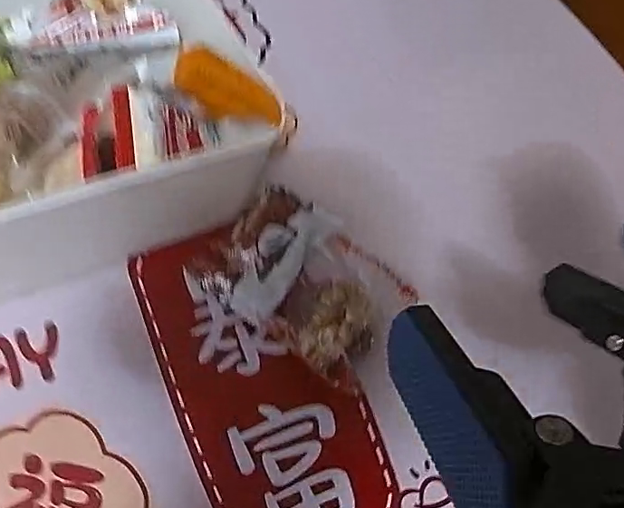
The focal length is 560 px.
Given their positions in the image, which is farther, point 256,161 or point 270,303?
point 270,303

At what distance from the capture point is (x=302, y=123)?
376 mm

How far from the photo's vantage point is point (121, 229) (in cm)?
26.4

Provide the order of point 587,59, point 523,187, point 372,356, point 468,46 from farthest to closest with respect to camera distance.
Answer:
point 587,59 > point 468,46 > point 523,187 > point 372,356

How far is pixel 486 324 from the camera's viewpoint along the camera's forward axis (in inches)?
13.06

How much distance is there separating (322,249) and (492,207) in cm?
14.1

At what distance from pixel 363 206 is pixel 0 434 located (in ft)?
0.815

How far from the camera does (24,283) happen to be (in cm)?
26.5

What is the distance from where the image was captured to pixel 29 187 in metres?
0.278

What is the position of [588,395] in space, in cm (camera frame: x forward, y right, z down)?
(32.4, 18.3, 9.5)

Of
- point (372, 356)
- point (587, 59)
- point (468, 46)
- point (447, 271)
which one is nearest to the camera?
point (372, 356)

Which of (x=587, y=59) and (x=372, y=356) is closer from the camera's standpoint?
(x=372, y=356)

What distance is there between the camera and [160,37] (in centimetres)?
32.0

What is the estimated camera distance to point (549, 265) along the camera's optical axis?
1.196 feet

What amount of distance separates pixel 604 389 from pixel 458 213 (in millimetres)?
159

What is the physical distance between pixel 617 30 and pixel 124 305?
198.2cm

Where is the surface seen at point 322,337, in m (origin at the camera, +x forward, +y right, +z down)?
(0.272, 0.006, 0.041)

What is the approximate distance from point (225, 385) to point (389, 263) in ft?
0.400

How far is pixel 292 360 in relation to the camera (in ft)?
0.967

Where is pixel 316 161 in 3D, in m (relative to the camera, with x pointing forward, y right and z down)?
(0.362, 0.003, -0.059)

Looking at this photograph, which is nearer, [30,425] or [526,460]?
[526,460]

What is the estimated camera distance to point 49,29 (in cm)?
30.2

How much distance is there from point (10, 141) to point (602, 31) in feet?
6.652
